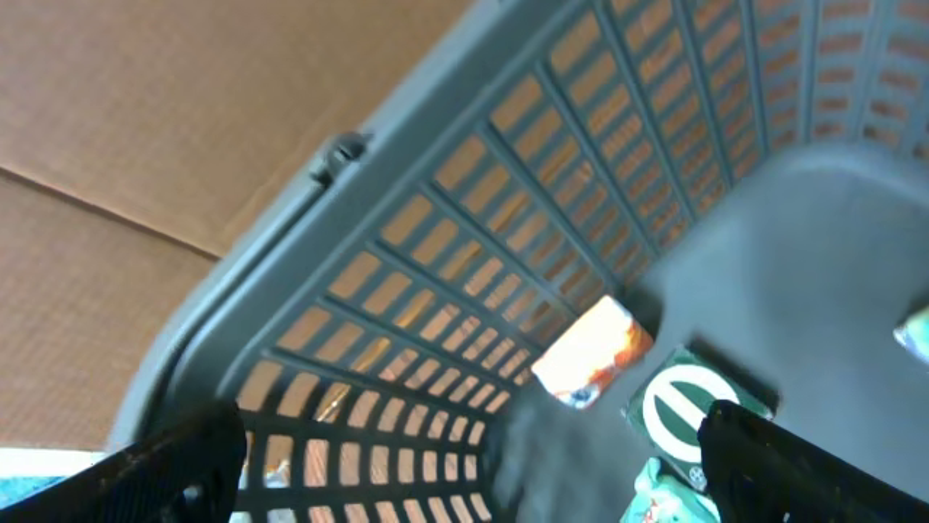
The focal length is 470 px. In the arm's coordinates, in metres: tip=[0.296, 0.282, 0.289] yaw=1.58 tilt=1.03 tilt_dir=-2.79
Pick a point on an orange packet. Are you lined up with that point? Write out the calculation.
Orange packet: pixel (604, 340)
Going straight down, the gripper lands at: (659, 483)
Error right in the picture ≈ -0.015 m
Error up in the picture ≈ 0.083 m
Picture right, in the arm's axes = (cos(yaw), sin(yaw)) = (cos(1.58), sin(1.58)) = (-0.009, 1.000)
Picture up, in the arm's axes = (-sin(yaw), cos(yaw)) = (-1.000, -0.009)
Move = error right × picture right + error up × picture up = -0.015 × (-0.009, 1.000) + 0.083 × (-1.000, -0.009) = (-0.083, -0.016) m
New position = tip + move = (0.296, 0.282) + (-0.083, -0.016) = (0.213, 0.266) m
Distance to move = √((-0.083)² + (-0.016)²) = 0.085 m
Lined up (within 0.02 m)? 0.085 ≥ 0.02, so no
